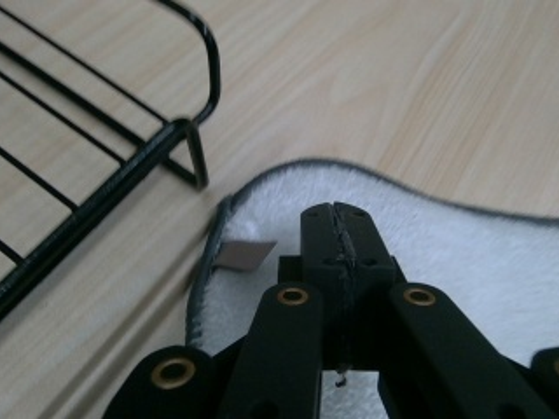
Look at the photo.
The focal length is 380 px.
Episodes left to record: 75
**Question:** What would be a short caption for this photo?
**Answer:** Black gripper over a fluffy mat

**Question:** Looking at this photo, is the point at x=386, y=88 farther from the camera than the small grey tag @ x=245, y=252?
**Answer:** Yep

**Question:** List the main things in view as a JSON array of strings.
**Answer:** ["black wire rack", "pale fluffy mat with dark edging", "small grey-brown tag", "black gripper", "light wood-grain surface"]

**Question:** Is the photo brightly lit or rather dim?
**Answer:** Rather dim

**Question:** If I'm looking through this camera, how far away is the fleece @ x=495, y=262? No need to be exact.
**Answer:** Roughly 122 millimetres

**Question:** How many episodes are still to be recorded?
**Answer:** 75 episodes

